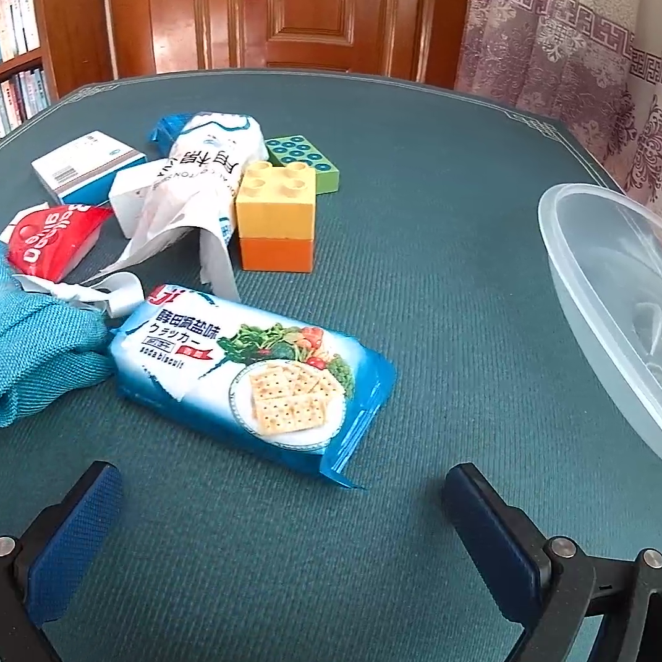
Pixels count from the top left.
camera-relative depth of the blue packet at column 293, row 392 versus the small white box at column 76, row 172: farther or closer?
A: farther B: closer
=> B
which direction does the small white box at column 76, row 172 need to be dragged to reach the green studded brick at column 286, row 149, right or left?
A: right B: left
=> A
Is the green studded brick at column 286, row 149 supposed to come closer to the camera or go farther from the camera to get to the blue packet?
A: farther B: closer
=> B
Is the width of the blue packet under 0.03 m?
A: Yes B: No
=> B
To be placed on the small white box at column 76, row 172, does the blue packet have to go down or up in the frame?
A: down B: up
=> B
For the blue packet to reach the green studded brick at column 286, row 149, which vertical direction in the image does it need to move?
A: down B: up
=> B
right or left: where does the blue packet have to go to get to the small white box at column 76, row 172?
A: left B: right
=> A
